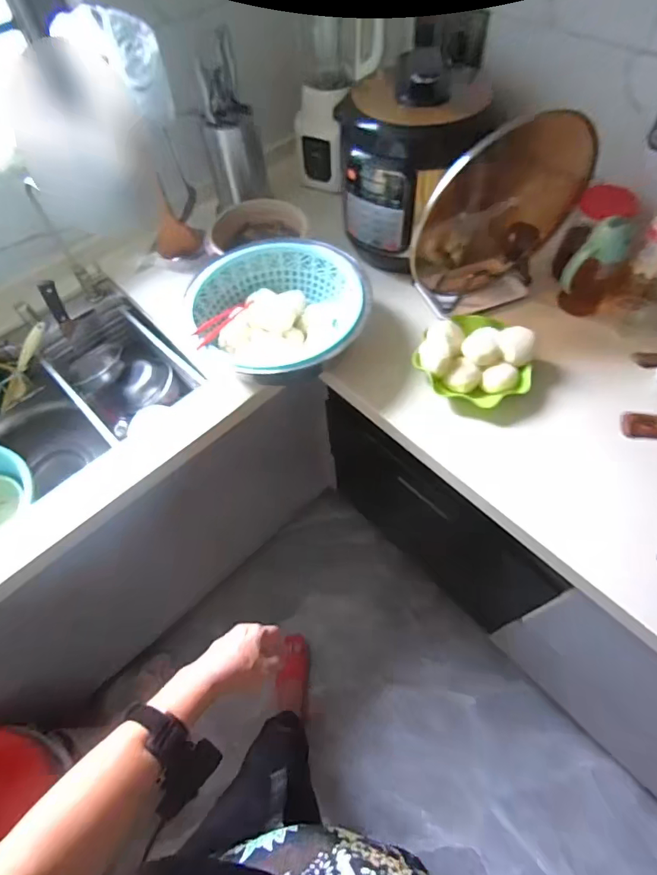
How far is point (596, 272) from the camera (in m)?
0.804
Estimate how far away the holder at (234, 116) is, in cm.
99.2
